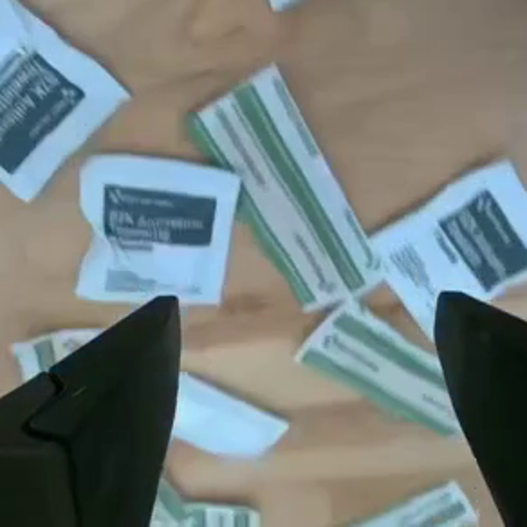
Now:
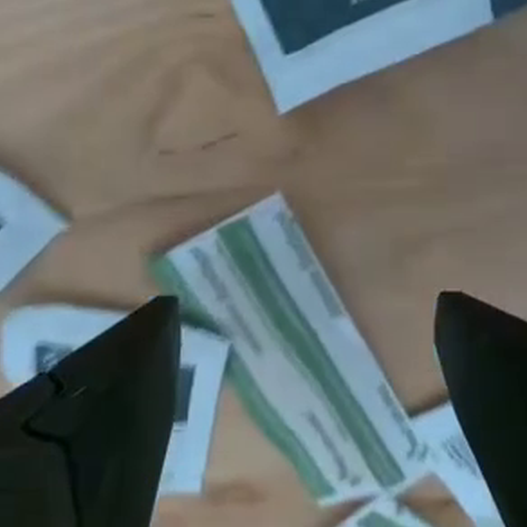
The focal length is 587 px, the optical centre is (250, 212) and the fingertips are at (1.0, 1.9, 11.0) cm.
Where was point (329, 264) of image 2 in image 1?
[308, 118]
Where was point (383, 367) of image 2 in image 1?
[347, 196]
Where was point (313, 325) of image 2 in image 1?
[299, 164]
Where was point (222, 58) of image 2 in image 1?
out of view
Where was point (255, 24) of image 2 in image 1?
out of view
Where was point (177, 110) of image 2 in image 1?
[205, 12]
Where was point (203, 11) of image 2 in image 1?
out of view
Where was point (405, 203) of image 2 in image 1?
[359, 73]
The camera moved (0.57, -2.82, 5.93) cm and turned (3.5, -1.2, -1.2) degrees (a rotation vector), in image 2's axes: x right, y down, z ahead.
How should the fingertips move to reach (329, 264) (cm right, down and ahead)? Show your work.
Same point in image 1: (308, 118)
Lens distortion: small
Without the rotation = (308, 118) rotated by (-3.5, 1.2, 1.2) degrees = (322, 156)
Disparity in y = 156 − 264 = -108 px
Pixels from centre = 156 − 212 = -56 px
Depth = (focal length × move down − pixels from centre × move ahead) / disparity = (587 × (-2.82) − (-56) × 5.93) / (-108) = (-1655.34 − (-332.08)) / (-108) = -1323.26 / (-108) = 12.3 cm
Right of the camera = (x − centre x) × depth / focal length = (329 − 250) × 12.3 / 587 = 1.7 cm
Down from the camera = (y − centre y) × depth / focal length = (264 − 212) × 12.3 / 587 = 1.1 cm
Offset = (right, down, depth) − fingertips = (1.7, 1.1, 12.3) − (1.0, 1.9, 11.0) = (0.7, -0.8, 1.3) cm
Between the fingers? no
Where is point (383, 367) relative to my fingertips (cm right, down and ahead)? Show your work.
Same point in image 1: (347, 196)
Lens distortion: small
Without the rotation = (347, 196) rotated by (-3.5, 1.2, 1.2) degrees = (360, 234)
Disparity in y = 234 − 367 = -133 px
Pixels from centre = 234 − 212 = 22 px
Depth = (focal length × move down − pixels from centre × move ahead) / disparity = (587 × (-2.82) − 22 × 5.93) / (-133) = (-1655.34 − 130.46) / (-133) = -1785.8 / (-133) = 13.4 cm
Right of the camera = (x − centre x) × depth / focal length = (383 − 250) × 13.4 / 587 = 3.0 cm
Down from the camera = (y − centre y) × depth / focal length = (367 − 212) × 13.4 / 587 = 3.5 cm
Offset = (right, down, depth) − fingertips = (3.0, 3.5, 13.4) − (1.0, 1.9, 11.0) = (2.0, 1.6, 2.4) cm
Between the fingers? no
